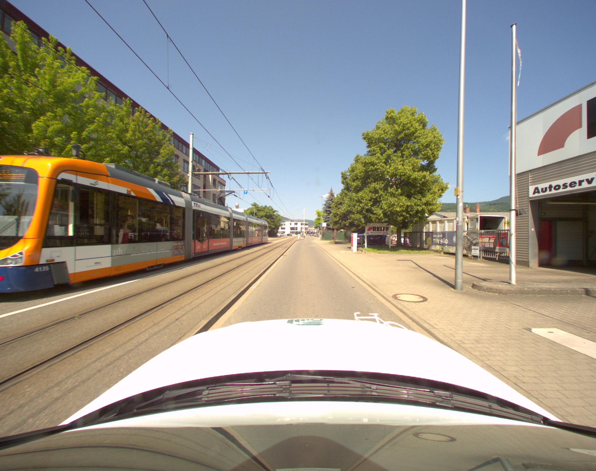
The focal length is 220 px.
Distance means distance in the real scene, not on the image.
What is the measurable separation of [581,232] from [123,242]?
19124 millimetres

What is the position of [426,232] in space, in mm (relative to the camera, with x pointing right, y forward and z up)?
(10304, 18442, 116)

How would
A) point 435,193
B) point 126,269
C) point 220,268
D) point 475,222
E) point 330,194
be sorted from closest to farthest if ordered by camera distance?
point 126,269 → point 220,268 → point 475,222 → point 435,193 → point 330,194

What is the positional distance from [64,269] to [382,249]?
17912mm

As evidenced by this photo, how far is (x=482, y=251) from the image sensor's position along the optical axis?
50.1 ft

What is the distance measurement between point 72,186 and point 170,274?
3411 millimetres

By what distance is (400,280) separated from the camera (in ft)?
23.3

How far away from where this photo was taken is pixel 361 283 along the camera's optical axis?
6.96 meters

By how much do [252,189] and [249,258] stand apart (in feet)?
28.9

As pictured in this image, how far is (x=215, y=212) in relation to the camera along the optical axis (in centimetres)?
1338

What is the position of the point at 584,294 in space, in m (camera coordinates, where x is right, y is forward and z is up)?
(6.58, 5.19, -1.38)

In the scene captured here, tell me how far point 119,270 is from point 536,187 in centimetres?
1602

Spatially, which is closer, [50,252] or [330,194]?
[50,252]

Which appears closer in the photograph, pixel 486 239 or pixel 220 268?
pixel 220 268

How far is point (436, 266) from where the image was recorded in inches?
400

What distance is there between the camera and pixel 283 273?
8727 mm

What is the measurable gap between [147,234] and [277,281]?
4.81m

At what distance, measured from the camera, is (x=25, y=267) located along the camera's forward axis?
15.3 ft

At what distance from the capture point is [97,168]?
19.1 ft

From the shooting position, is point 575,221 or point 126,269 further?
point 575,221

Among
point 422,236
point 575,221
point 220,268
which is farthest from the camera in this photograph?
point 422,236

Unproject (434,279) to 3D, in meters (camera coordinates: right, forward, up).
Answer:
(4.20, 7.09, -1.41)

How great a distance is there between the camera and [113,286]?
5.59 meters
